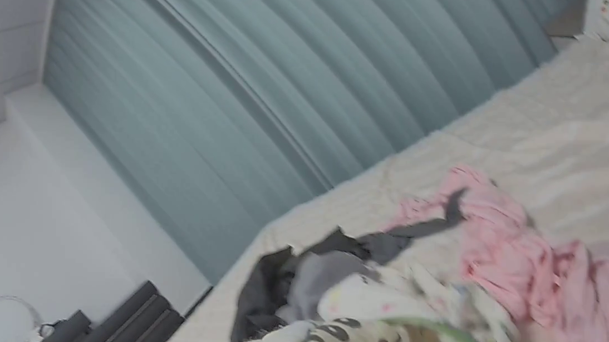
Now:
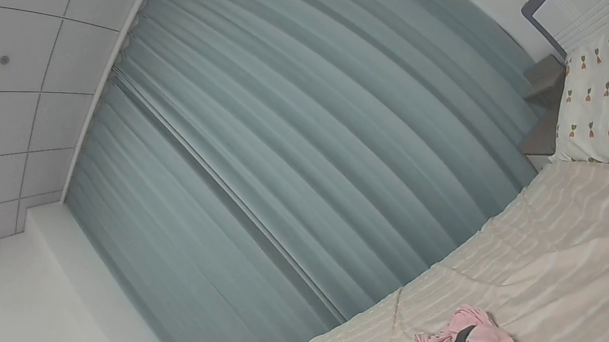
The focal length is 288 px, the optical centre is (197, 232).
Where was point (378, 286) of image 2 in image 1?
[370, 152]
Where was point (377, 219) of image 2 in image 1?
[375, 79]
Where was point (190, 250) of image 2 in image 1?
[173, 116]
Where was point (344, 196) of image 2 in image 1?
[339, 50]
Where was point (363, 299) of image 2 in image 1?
[352, 165]
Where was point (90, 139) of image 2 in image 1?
[60, 10]
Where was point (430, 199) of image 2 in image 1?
[437, 63]
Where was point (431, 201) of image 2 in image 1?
[439, 65]
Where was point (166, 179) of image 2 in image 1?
[143, 41]
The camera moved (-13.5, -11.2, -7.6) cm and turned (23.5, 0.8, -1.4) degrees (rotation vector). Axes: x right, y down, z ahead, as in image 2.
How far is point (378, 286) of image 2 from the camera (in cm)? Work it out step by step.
Same point in image 1: (370, 152)
Lens distortion: too large to triangulate
Estimated depth ≈ 143.1 cm
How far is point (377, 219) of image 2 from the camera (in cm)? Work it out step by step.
Same point in image 1: (375, 79)
Lens distortion: too large to triangulate
Estimated depth ≈ 136.1 cm
